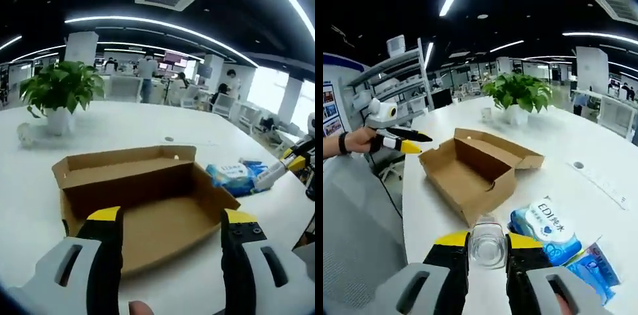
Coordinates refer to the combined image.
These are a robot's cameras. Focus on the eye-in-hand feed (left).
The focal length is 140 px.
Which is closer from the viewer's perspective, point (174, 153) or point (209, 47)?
point (174, 153)

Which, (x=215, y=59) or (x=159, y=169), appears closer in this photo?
(x=159, y=169)

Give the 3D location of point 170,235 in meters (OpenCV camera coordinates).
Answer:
(0.024, 0.155, 0.246)

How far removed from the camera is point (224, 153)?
0.575m

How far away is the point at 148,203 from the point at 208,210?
140mm

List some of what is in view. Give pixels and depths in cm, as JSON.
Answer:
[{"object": "open brown cardboard box", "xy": [143, 197], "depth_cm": 30.0}]

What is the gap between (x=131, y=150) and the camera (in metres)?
0.404

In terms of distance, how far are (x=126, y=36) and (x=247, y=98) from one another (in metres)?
5.695

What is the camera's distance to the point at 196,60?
536.3cm

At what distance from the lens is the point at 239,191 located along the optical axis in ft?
1.152

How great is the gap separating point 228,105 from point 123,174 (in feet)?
11.092

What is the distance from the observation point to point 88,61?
12.131 ft

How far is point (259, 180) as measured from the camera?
9.25 inches

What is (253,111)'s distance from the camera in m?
3.190

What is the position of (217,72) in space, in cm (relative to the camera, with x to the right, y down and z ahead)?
(270.4, -391.7, 511.1)

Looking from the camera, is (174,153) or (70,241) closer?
(70,241)

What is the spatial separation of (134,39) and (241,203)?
658.8cm

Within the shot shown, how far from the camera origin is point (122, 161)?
39.3 cm
